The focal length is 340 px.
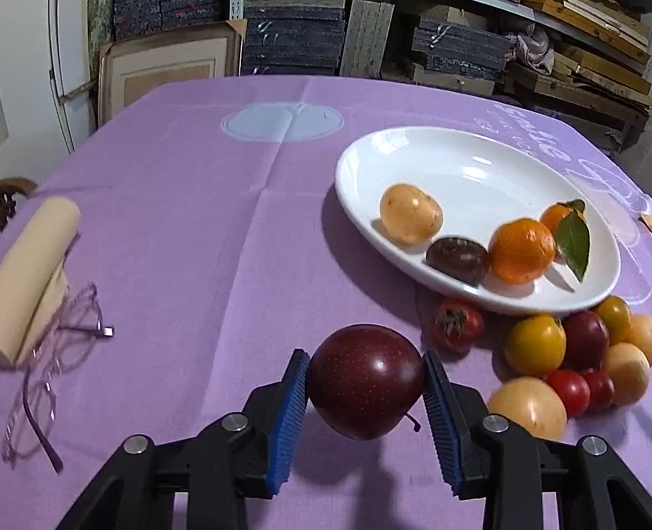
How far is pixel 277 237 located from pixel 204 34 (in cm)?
120.1

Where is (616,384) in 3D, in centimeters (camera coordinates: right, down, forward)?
(17.9, 7.5, 14.6)

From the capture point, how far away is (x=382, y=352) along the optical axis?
0.337 feet

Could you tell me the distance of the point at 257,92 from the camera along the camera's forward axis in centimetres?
52.4

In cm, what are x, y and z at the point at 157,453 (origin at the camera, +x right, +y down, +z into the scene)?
(-4.4, 4.6, 6.9)

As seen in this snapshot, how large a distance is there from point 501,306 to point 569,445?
0.12 metres

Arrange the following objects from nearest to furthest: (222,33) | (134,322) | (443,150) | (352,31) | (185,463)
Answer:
(185,463)
(134,322)
(443,150)
(222,33)
(352,31)

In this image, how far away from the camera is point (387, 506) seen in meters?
0.13

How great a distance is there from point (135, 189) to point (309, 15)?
1.15m

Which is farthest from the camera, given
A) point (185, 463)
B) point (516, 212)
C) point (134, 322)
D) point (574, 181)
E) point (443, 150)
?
point (574, 181)

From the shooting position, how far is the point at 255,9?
102.4cm

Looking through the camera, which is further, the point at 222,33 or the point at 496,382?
the point at 222,33

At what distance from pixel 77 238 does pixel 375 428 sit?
295mm

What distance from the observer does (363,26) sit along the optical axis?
1.08 m

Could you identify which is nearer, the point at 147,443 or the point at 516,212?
the point at 147,443

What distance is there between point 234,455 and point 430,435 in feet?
0.39

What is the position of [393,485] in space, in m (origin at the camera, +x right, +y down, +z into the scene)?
(0.029, 0.104, 0.134)

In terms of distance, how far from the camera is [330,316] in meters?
0.20

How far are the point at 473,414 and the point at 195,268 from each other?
204mm

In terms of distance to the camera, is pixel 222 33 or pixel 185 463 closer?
pixel 185 463

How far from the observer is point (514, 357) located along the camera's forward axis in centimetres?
16.5

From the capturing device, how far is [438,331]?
177 mm

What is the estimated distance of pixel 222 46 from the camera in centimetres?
103.9
